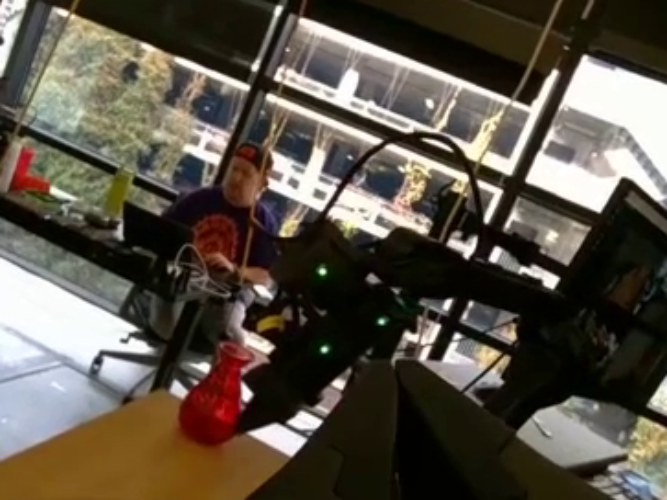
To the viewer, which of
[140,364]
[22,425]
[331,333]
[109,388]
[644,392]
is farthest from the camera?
[140,364]

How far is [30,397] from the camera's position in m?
2.464

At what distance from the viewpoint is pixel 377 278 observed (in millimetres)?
558

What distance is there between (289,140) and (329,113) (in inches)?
11.23

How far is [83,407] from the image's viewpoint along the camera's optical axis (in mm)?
2581

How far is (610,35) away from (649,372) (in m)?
2.392

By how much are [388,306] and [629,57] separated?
3079 mm

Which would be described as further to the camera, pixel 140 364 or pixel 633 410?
pixel 140 364

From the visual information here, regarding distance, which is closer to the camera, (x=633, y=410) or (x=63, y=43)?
(x=633, y=410)

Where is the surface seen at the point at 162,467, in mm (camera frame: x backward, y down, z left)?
(-544, 203, 160)

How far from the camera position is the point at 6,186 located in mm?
2246

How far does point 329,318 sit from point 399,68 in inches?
119.86

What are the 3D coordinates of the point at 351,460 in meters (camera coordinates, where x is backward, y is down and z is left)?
(-0.066, 0.024, -0.002)

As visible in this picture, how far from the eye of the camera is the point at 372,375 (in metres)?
0.097

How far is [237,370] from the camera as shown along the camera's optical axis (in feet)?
2.095

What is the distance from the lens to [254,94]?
3.540 meters

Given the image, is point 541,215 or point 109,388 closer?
point 109,388

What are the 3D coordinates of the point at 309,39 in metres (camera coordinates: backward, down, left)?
(-3.473, -1.203, 0.139)

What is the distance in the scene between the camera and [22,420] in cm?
229.8

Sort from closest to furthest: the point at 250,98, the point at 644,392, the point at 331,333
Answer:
the point at 331,333 < the point at 644,392 < the point at 250,98

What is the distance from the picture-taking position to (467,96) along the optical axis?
10.911 ft

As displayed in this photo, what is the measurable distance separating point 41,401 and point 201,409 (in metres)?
2.189

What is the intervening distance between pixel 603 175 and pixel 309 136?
165.4cm
